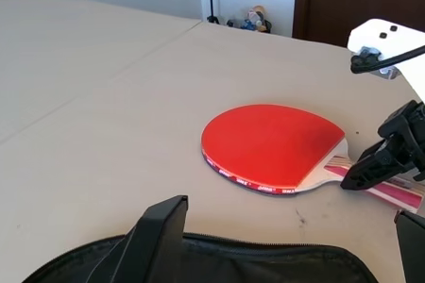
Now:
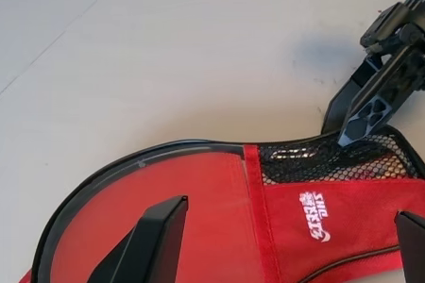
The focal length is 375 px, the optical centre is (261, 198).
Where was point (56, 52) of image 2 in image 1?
[58, 110]
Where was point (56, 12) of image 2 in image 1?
[66, 74]
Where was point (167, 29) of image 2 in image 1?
[174, 108]
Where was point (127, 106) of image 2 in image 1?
[123, 174]
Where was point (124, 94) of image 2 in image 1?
[121, 162]
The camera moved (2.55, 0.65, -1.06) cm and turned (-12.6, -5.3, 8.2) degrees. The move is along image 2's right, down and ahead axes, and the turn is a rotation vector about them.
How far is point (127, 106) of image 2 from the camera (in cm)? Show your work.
Match in image 1: (123, 174)
Lens distortion: small
Corrected for the turn = (123, 174) rotated by (12.6, 5.3, -8.2) degrees = (149, 109)
Parallax in x = 149 - 127 = 22 px
Pixels from centre = 149 - 261 = -112 px
Depth = (focal length × move right - pixels from centre × move ahead) / parallax = (375 × 2.55 - (-112) × (-1.06)) / 22 = (956.25 - 118.72) / 22 = 837.53 / 22 = 38.1 cm
